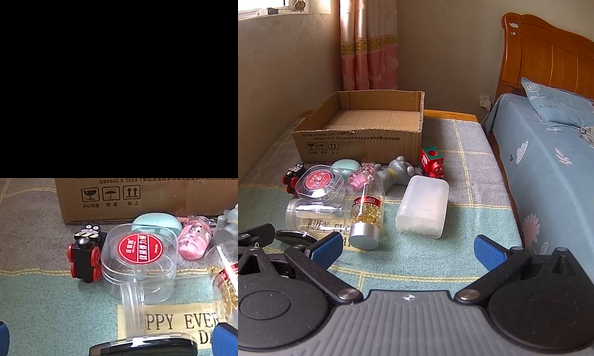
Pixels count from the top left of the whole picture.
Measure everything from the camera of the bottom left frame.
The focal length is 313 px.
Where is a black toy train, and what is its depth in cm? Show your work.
Pixel: (85, 253)
Edge pixels: (82, 281), (89, 224)
Apparent size = sqrt((89 - 82)^2 + (281 - 224)^2) = 57 px
Real size: about 5.8 cm
Depth = focal length * real size / apparent size = 313 * 5.8 / 57 = 31.8 cm
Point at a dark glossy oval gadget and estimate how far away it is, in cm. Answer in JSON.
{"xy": [144, 351], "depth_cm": 23.0}
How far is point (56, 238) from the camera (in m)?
0.375
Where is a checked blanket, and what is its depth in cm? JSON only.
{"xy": [14, 287], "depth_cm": 32.5}
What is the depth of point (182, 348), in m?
0.228
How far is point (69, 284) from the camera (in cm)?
32.5
